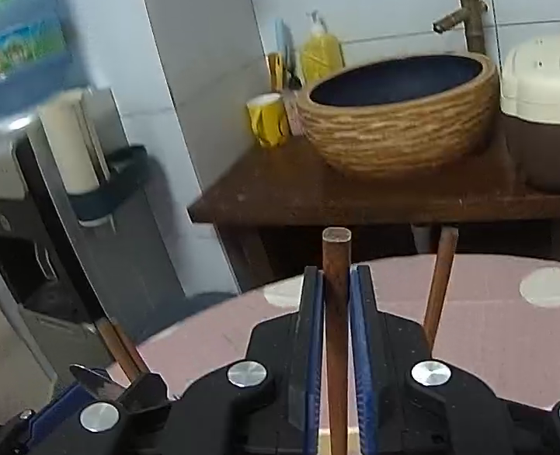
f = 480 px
The estimated depth of point [425, 71] from the camera is nine hundred thirty-eight millimetres.
From where the picture was taken, point [223, 262] is about one thousand eighty-two millimetres away.
Of point [259, 268] and point [233, 352], the one nearer the lens is point [233, 352].
